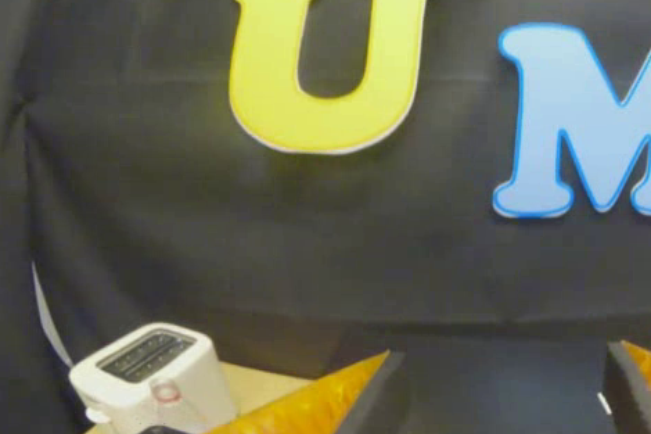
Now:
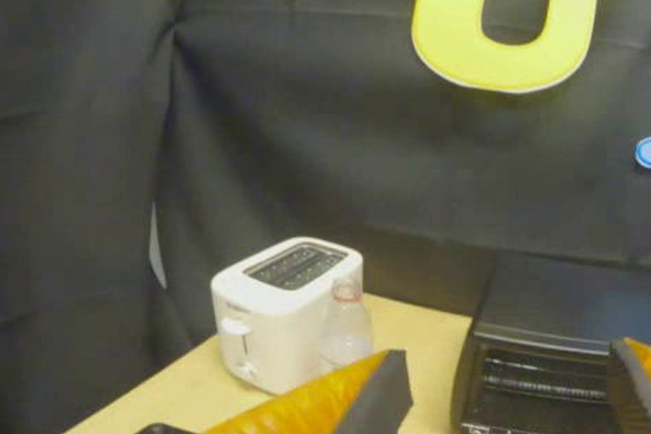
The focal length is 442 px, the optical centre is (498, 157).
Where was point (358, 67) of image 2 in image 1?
[191, 137]
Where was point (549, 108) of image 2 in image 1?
[388, 163]
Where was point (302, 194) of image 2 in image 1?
[155, 277]
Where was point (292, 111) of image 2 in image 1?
[135, 190]
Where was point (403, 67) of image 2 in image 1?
[234, 133]
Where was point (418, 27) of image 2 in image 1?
[235, 89]
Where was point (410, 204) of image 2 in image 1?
[260, 281]
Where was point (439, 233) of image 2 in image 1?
[296, 309]
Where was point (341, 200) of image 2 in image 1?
[191, 281]
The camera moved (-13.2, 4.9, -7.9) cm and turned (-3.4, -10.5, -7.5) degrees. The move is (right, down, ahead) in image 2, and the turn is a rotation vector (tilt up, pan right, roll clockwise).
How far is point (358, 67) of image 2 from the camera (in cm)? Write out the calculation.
In image 1: (191, 137)
Lens distortion: too large to triangulate
Depth ≈ 74.1 cm
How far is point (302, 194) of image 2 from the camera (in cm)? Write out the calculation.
In image 1: (155, 277)
Lens distortion: too large to triangulate
Depth ≈ 78.6 cm
